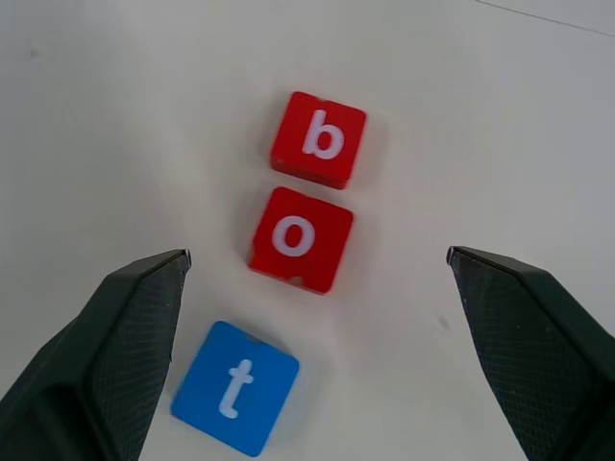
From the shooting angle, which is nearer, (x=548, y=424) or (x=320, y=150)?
(x=548, y=424)

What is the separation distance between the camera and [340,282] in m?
0.142

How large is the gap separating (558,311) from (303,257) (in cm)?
8.0

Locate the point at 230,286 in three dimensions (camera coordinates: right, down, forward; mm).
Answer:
(-26, 20, 137)

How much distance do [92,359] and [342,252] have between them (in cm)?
9.0

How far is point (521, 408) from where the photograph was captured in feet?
0.235

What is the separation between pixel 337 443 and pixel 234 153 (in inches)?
4.41

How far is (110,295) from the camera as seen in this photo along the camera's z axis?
2.74 inches

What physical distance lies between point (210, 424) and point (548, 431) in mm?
91

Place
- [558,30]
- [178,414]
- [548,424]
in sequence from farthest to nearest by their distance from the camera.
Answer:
1. [558,30]
2. [178,414]
3. [548,424]

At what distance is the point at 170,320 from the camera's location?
9.1 centimetres

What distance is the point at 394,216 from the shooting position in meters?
0.149

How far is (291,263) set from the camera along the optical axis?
13.1cm

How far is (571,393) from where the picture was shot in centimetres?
6.0

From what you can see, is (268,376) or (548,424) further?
(268,376)

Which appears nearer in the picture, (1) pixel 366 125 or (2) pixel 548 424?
(2) pixel 548 424

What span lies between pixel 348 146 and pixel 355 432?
0.334 ft

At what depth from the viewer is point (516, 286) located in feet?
0.240

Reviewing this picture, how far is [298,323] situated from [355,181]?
0.197ft

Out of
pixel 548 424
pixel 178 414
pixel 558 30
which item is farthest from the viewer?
pixel 558 30

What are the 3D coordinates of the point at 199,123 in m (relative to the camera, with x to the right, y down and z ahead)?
(-0.041, -0.042, 0.150)

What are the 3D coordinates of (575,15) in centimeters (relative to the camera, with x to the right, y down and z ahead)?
(12.9, -10.2, 17.8)

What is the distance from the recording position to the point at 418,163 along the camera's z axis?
0.156 metres
